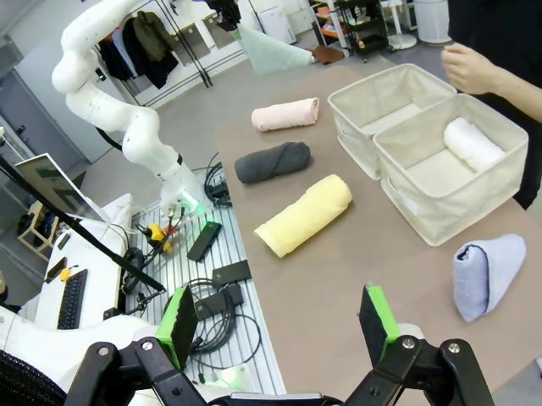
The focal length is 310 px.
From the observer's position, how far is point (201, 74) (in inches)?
158.61

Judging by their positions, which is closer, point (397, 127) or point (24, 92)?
point (397, 127)

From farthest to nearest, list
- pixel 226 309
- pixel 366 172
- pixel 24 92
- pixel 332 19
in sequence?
pixel 24 92
pixel 332 19
pixel 226 309
pixel 366 172

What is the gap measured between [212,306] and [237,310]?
76 millimetres

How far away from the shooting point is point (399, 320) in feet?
1.611

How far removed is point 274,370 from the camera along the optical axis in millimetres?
652

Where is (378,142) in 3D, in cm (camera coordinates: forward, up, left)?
(61.0, 14.1, -22.3)

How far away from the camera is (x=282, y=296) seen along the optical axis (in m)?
0.615

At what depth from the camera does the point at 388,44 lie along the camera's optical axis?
2.770 m

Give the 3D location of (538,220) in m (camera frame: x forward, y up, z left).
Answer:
(1.212, -0.058, -1.439)

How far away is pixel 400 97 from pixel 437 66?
223.0 centimetres

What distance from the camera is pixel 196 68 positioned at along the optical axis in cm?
405.2

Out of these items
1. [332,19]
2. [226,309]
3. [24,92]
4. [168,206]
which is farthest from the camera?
[24,92]

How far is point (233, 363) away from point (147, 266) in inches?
20.17

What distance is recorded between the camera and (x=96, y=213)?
100.5 centimetres

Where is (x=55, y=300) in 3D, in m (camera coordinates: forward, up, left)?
(1.009, -0.376, 0.892)

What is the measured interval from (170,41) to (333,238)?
4132 millimetres

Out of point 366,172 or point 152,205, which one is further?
point 152,205

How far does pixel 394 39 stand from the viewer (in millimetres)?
2788

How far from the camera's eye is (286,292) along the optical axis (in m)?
0.619

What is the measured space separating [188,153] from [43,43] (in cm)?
277.4

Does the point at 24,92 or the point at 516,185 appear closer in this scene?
the point at 516,185

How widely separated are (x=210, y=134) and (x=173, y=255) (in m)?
2.180
